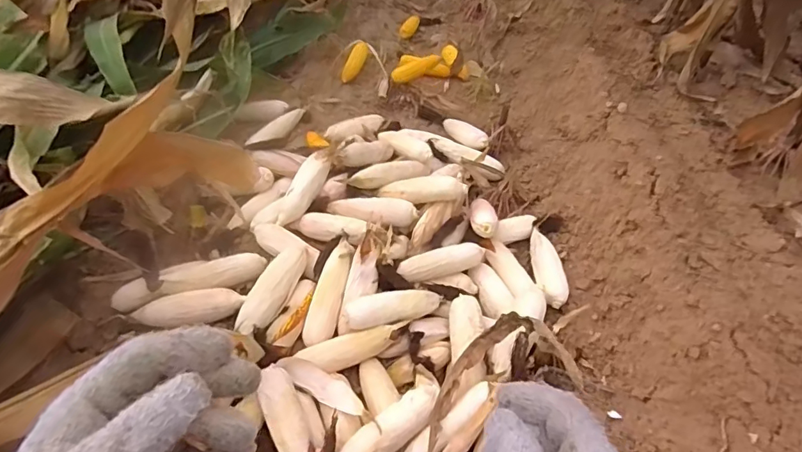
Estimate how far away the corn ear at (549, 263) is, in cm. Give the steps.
Edges: (533, 228), (560, 307)
Real size ≈ 17.7 cm
Apparent size = √((560 − 533)² + (307 − 228)²) = 83 px
Focal length ≈ 490 px
Distance = focal length × real size / apparent size = 490 × 17.7 / 83 = 104.5 cm
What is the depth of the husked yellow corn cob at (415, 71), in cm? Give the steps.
Edges: (391, 79), (441, 58)
Real size ≈ 17.2 cm
Apparent size = √((441 − 391)² + (79 − 58)²) = 54 px
Distance = focal length × real size / apparent size = 490 × 17.2 / 54 = 156.1 cm
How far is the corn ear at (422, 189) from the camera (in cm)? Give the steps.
Edges: (377, 193), (467, 186)
Real size ≈ 20.4 cm
Apparent size = √((467 − 377)² + (193 − 186)²) = 90 px
Distance = focal length × real size / apparent size = 490 × 20.4 / 90 = 111.1 cm
